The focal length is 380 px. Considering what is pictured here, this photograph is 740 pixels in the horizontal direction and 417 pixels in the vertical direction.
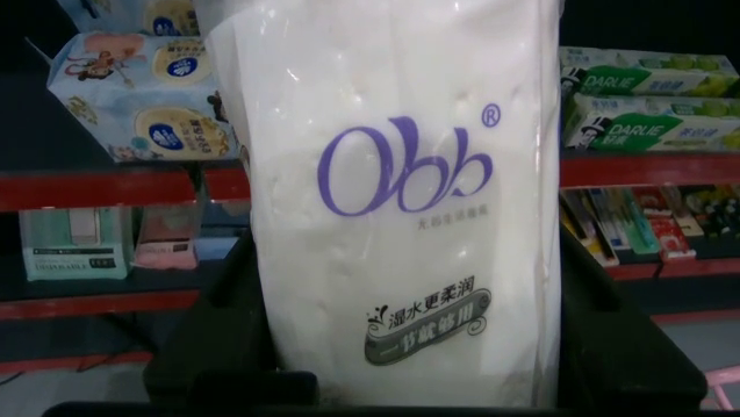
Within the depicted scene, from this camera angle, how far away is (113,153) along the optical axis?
355 mm

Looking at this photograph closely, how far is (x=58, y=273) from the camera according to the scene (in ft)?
2.295

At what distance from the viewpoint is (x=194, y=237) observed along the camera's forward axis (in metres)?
0.739

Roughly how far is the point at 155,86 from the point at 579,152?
422 millimetres

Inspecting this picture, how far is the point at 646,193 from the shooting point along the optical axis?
87.4 centimetres

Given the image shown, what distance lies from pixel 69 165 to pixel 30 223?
1.447 feet

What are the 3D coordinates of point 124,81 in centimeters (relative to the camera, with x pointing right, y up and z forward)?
(-19.8, 10.2, 30.0)

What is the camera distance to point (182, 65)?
1.015ft

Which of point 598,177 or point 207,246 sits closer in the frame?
point 598,177

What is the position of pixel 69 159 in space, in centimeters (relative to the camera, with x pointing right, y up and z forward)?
(-30.6, 5.0, 37.8)

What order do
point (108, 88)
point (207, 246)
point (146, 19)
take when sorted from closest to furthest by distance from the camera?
point (108, 88), point (146, 19), point (207, 246)

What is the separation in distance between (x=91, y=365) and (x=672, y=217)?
149.2cm

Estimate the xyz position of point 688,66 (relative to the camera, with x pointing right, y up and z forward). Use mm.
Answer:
(374, 167, 447)

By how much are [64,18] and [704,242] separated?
1183mm

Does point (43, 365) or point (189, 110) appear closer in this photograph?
point (189, 110)

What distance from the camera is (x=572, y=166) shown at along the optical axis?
42.2 cm

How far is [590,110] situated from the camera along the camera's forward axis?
15.14 inches

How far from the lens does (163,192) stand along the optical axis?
0.392 metres

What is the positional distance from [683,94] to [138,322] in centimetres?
126.2

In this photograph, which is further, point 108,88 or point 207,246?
point 207,246

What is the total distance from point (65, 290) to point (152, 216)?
7.94 inches

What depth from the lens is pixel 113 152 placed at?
0.353 m

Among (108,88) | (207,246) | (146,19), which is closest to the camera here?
(108,88)
